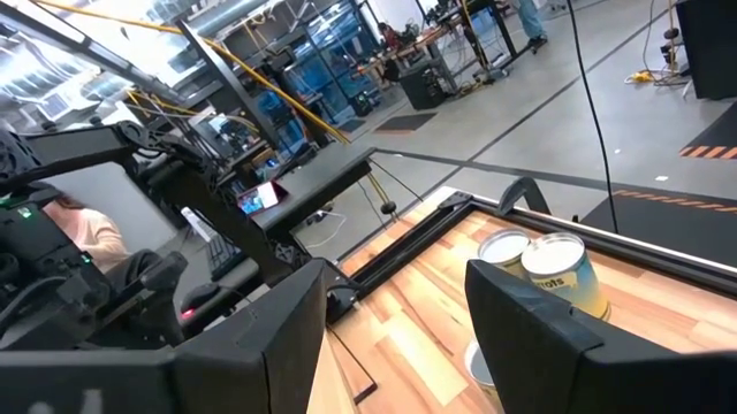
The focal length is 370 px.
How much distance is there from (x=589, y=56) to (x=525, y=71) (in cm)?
84.1

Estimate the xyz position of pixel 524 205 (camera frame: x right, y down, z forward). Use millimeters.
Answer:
(298, -9, 691)

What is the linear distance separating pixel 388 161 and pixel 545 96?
5.845 feet

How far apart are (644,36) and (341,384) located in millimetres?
4299

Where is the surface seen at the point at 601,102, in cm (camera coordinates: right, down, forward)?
(177.0, -80.3, 275.0)

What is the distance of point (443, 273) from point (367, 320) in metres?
0.160

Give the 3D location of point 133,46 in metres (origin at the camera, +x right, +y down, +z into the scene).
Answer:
(-2.685, -1.896, 4.251)

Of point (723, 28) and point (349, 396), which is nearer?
point (349, 396)

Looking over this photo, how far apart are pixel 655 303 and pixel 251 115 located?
3.226 ft

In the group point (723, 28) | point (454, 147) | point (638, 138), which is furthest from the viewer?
point (454, 147)

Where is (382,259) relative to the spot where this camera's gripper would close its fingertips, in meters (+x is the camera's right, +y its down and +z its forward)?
(0.027, 0.085, 0.675)

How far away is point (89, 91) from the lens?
14.262 feet

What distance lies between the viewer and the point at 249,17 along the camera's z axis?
15.418ft

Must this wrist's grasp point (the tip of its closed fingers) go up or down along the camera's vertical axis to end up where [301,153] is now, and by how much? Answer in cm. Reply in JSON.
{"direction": "up", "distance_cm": 24.9}

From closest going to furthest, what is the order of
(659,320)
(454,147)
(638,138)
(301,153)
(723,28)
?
(659,320), (301,153), (723,28), (638,138), (454,147)

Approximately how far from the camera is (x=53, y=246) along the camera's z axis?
320 mm

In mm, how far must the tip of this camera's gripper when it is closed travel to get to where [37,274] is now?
348

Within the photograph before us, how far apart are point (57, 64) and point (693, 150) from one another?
5.429m

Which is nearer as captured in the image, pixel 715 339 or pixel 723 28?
pixel 715 339

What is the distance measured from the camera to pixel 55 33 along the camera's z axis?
2755mm

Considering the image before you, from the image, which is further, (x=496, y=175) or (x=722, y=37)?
(x=496, y=175)

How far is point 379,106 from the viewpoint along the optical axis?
19.268ft

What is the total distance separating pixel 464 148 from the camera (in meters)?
3.439

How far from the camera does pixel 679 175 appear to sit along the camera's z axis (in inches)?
67.46

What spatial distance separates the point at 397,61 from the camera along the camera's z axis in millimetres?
5184

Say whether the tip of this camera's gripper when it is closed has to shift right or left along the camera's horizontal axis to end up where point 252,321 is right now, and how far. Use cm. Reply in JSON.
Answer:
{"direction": "left", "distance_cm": 3.1}

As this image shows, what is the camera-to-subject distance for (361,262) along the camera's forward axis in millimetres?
844
